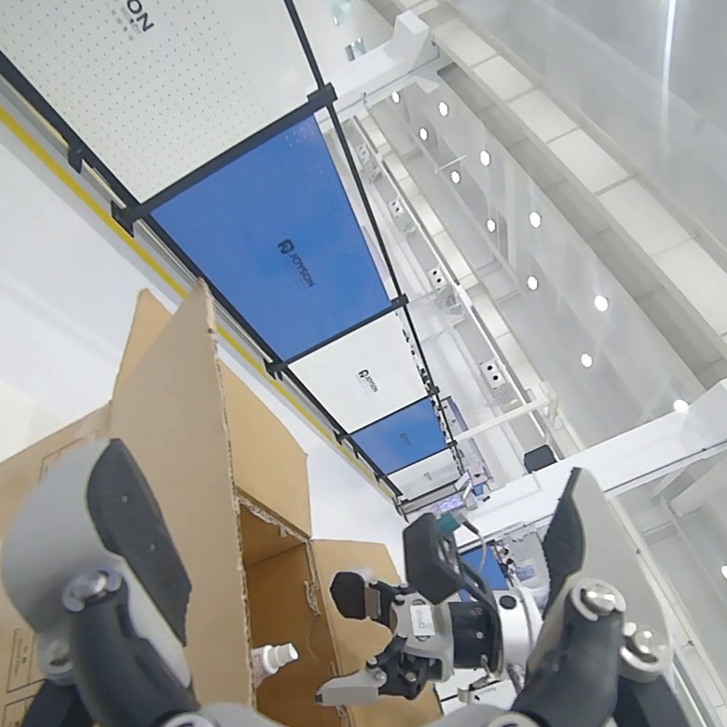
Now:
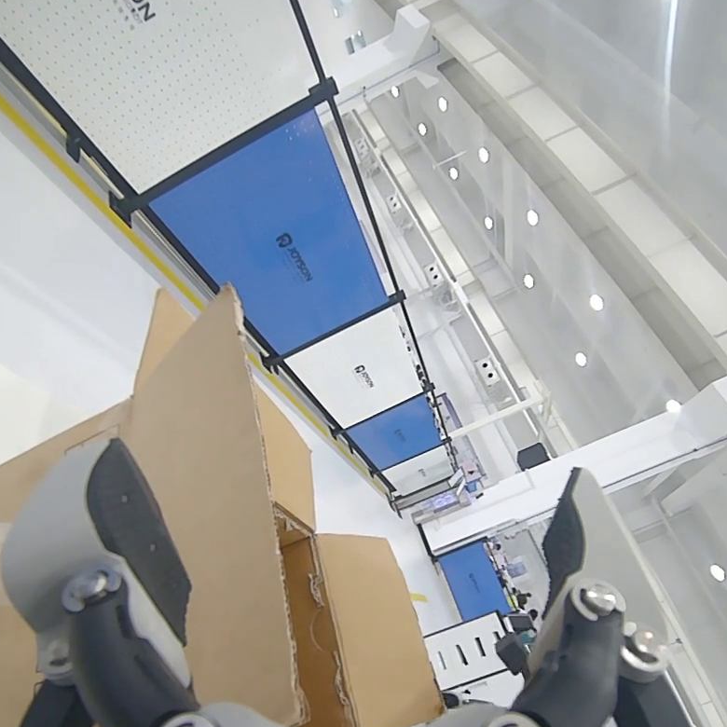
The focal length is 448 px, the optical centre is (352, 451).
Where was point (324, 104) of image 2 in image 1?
[323, 111]
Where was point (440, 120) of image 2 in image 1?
[441, 125]
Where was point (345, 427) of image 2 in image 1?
[350, 431]
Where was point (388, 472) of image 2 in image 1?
[394, 476]
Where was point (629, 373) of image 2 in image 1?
[636, 373]
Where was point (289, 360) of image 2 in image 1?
[293, 365]
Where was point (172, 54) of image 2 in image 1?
[171, 64]
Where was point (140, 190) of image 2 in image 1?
[142, 199]
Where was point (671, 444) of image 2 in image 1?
[679, 444]
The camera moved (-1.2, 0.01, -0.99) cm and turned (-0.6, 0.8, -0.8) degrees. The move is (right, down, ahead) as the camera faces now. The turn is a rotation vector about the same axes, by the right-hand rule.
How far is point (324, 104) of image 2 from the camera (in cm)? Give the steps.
In image 1: (323, 111)
Lens distortion: too large to triangulate
Depth ~ 198.2 cm
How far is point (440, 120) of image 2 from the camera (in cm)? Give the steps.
In image 1: (441, 125)
Lens distortion: too large to triangulate
Depth ~ 886.8 cm
